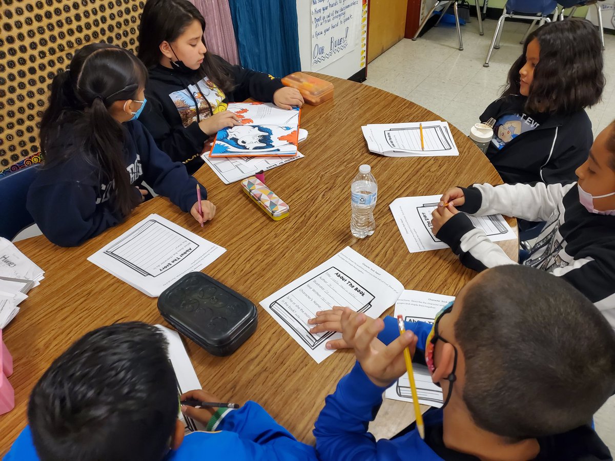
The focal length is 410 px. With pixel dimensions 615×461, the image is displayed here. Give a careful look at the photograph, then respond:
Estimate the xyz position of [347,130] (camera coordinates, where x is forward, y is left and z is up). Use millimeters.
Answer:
(1479, -147, 365)

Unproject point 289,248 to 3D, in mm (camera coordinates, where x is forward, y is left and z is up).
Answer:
(1046, 46, -46)

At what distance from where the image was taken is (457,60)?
11.9 feet

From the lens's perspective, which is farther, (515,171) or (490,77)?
(490,77)

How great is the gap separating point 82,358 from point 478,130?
1432 millimetres

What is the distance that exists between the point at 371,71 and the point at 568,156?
8.16 ft

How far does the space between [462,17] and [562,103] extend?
3.54 meters

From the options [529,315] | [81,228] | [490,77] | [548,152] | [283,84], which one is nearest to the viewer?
[529,315]

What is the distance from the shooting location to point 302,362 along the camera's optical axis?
805mm

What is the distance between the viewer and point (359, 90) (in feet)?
5.57

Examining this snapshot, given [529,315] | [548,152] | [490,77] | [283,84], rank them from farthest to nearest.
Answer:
[490,77] → [283,84] → [548,152] → [529,315]

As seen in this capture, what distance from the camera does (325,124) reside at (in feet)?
4.97

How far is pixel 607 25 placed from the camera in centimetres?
395

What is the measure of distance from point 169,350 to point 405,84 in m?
3.09

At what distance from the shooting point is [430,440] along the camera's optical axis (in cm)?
59

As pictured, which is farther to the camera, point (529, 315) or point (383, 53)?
point (383, 53)

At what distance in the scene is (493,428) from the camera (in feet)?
1.73

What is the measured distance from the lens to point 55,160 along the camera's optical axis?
107 cm

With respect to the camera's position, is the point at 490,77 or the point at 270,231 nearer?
the point at 270,231

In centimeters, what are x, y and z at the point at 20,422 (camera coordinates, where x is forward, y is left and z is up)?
(73, 52, -35)

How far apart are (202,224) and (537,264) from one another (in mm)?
956

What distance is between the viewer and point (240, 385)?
775 mm

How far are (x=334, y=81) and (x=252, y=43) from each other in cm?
66
